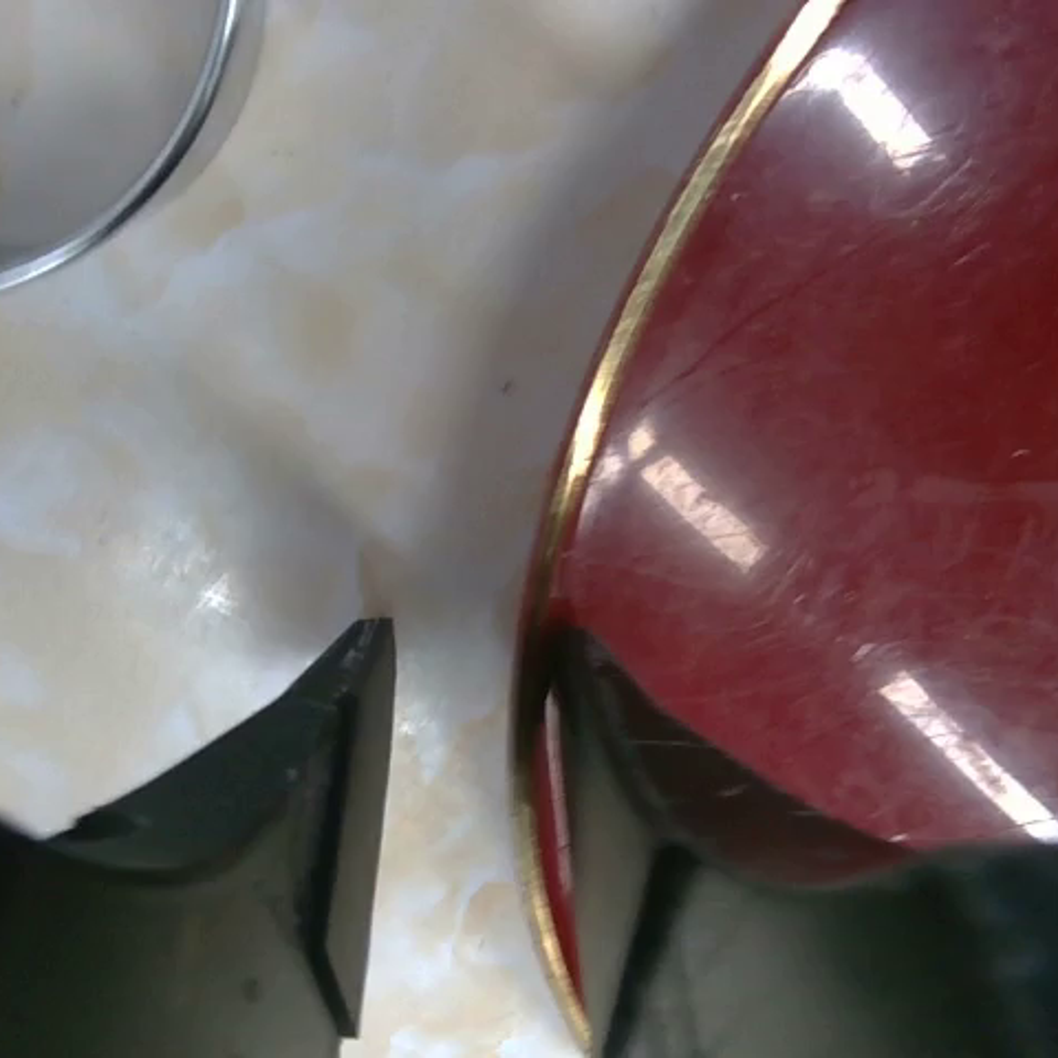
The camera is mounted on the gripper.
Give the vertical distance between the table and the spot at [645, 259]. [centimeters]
It's 0.0 cm up.
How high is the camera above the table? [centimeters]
The camera is at 13.3 cm.
